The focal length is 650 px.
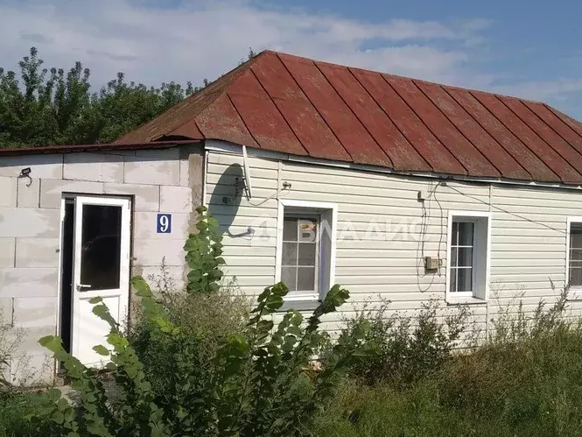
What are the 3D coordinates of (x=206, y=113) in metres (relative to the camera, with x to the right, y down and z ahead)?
(-1.00, -1.25, 7.90)

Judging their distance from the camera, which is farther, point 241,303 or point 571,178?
point 571,178

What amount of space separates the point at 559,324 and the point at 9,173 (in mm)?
7156

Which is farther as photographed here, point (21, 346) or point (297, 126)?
point (297, 126)

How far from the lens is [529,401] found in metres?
6.07

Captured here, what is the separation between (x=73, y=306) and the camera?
680cm

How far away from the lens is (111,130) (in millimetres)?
17660

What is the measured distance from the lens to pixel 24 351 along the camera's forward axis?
20.9 ft

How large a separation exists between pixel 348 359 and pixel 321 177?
4.58 meters

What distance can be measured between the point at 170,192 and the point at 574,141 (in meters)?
8.36

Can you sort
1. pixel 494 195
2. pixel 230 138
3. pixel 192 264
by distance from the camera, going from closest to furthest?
1. pixel 192 264
2. pixel 230 138
3. pixel 494 195

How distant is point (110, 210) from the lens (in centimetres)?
708

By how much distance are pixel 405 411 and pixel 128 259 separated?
10.8ft

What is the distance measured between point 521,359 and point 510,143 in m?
4.68

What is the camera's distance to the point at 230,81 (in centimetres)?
913

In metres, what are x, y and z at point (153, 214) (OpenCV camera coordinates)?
(-1.47, -0.05, 7.16)

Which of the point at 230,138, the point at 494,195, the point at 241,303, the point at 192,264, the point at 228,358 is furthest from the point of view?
the point at 494,195

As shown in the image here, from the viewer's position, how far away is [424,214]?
360 inches

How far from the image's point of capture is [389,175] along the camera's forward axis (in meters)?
8.85

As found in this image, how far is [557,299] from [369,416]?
605 cm

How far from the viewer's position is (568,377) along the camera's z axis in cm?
682

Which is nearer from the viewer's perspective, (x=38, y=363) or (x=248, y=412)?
(x=248, y=412)

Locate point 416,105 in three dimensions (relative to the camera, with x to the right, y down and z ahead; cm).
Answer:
(208, -187, 1076)
